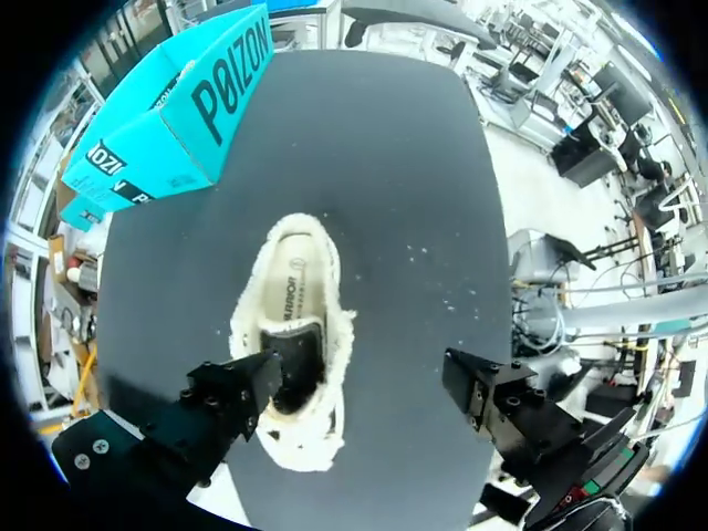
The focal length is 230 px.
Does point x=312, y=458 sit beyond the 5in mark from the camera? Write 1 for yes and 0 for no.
1

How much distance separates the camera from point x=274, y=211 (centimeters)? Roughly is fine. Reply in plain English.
Seen from the camera, point x=274, y=211 lies at a depth of 26cm.

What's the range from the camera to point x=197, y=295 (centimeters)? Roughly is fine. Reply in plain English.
In this image, the depth of point x=197, y=295 is roughly 23cm.

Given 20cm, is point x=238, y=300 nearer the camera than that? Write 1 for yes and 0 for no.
0

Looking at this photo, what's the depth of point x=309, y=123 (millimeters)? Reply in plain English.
Measured from the camera, point x=309, y=123 is 293mm away.

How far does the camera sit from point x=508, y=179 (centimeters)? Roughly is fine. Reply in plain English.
The z-distance from the camera to point x=508, y=179 is 128cm.

